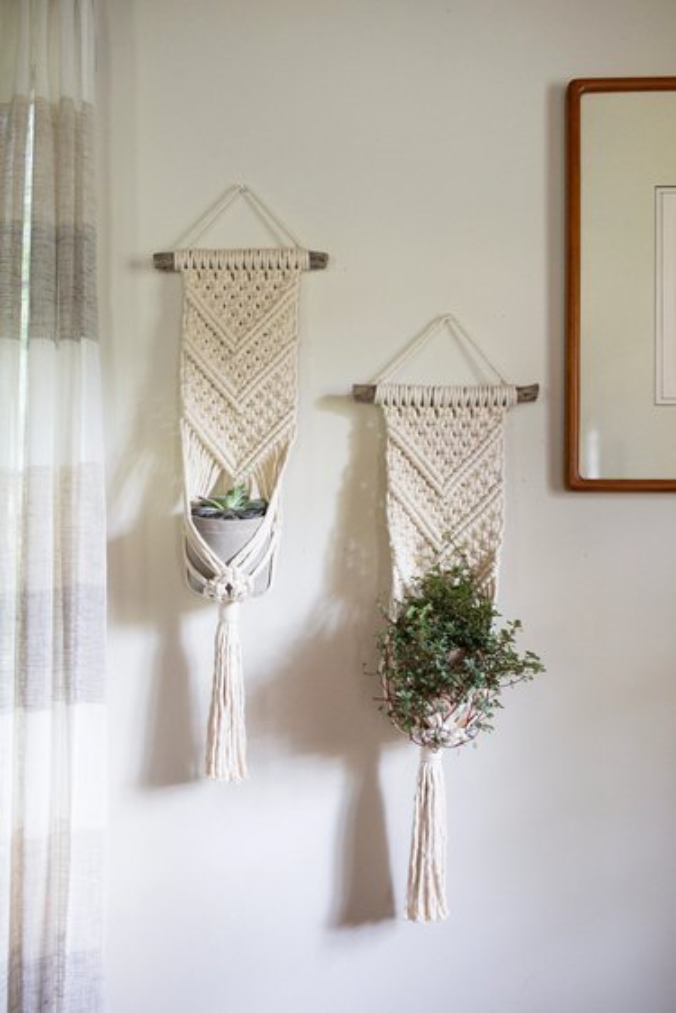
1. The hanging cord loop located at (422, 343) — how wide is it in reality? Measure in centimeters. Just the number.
13.8
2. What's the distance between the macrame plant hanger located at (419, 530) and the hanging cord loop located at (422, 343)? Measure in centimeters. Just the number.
24.2
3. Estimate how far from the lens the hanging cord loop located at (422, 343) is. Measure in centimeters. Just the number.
128.7
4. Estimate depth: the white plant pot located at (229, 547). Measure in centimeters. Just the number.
120.8
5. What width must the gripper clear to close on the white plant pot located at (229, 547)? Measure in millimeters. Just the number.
107
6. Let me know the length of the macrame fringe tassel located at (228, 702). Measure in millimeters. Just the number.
217
